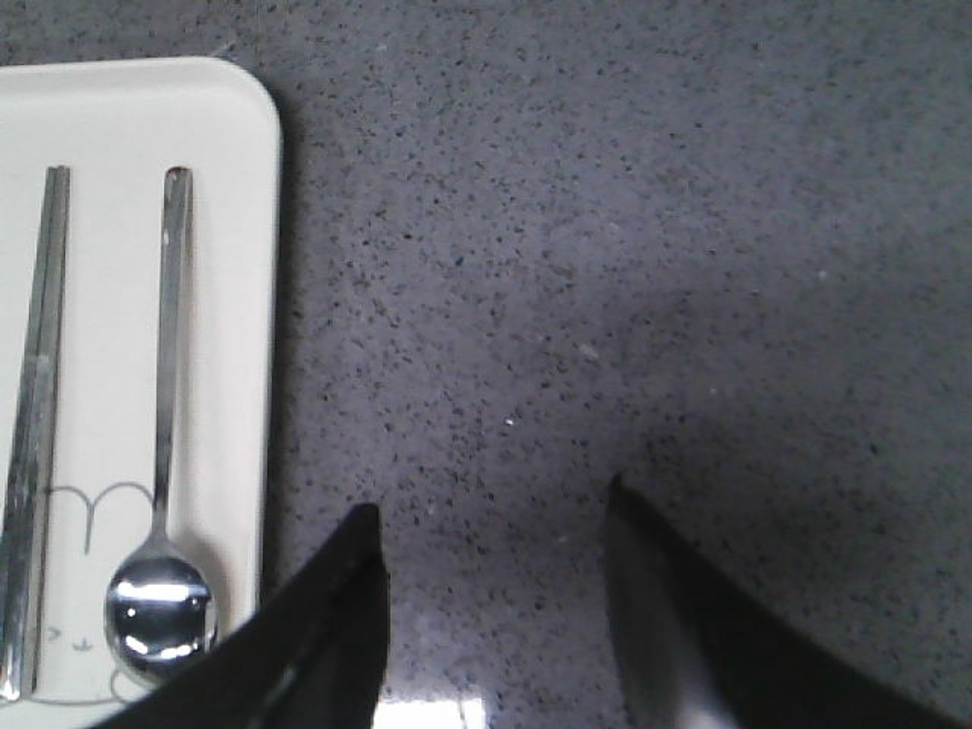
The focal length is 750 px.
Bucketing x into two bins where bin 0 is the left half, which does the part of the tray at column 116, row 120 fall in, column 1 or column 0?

Column 0

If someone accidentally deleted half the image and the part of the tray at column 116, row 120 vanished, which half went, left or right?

Left

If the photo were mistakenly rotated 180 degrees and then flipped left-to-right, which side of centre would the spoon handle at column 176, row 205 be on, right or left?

Left

